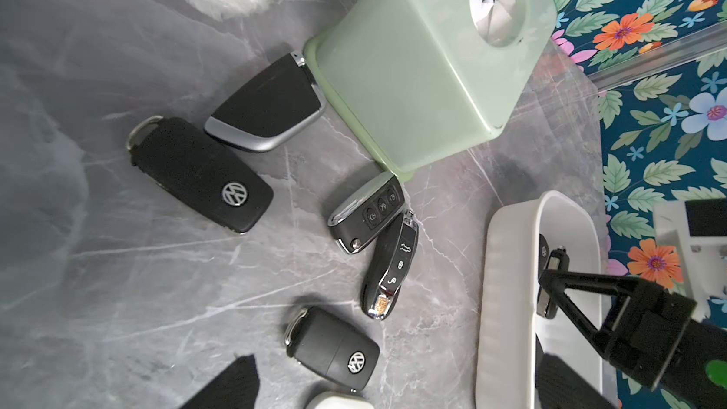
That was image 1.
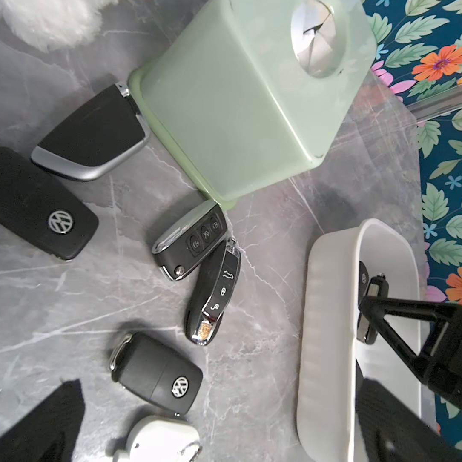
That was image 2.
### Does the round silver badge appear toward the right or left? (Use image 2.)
left

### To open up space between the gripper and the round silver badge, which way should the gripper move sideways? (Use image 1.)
right

